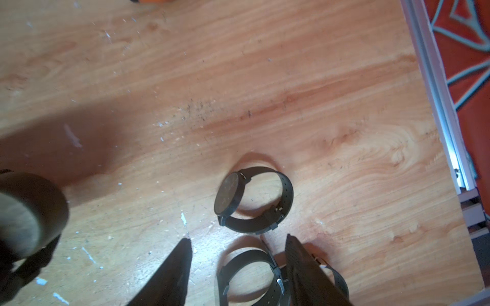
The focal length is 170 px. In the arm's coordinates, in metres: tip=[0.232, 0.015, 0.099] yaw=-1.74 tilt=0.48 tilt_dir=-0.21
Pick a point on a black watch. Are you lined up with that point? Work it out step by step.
Black watch: at (257, 225)
Spot straight below the gripper: (239, 201)
Error right in the image ≈ 0.018 m
Error up in the image ≈ -0.018 m
Image right, in the arm's axes = (cos(yaw), sin(yaw)) = (cos(-1.74), sin(-1.74)) = (-0.168, -0.986)
Image up, in the arm's axes = (-sin(yaw), cos(yaw)) = (0.986, -0.168)
Move = error right × image right + error up × image up = 0.018 × (-0.168, -0.986) + (-0.018) × (0.986, -0.168) = (-0.021, -0.015) m
Goal = tip + move = (0.232, 0.015) + (-0.021, -0.015) = (0.211, 0.000) m
Distance to move = √((-0.021)² + (-0.015)²) = 0.026 m
Lined up (within 0.02 m)? 0.026 ≥ 0.02, so no
